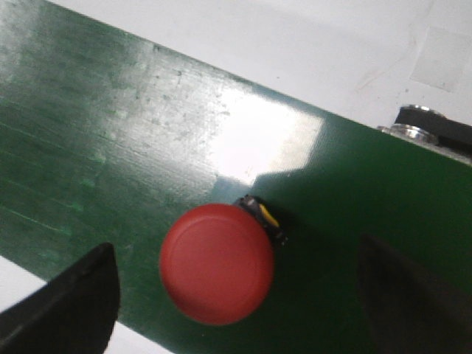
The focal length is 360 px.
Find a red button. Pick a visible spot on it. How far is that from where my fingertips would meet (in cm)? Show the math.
Where the fingertips would meet: at (242, 268), depth ~ 11.7 cm
Red button: at (217, 259), depth ~ 11.3 cm
Forward = object depth - fingertip depth = 11.3 - 11.7 = -0.4 cm
Right of the fingertips ~ -0.8 cm
Down from the fingertips ~ -0.3 cm
Distance = sqrt(forward**2 + right**2 + down**2) = sqrt((-0.4)**2 + (-0.8)**2 + (-0.3)**2) = 0.9 cm
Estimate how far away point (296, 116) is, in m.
0.190
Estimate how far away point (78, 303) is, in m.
0.089
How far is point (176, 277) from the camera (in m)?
0.115
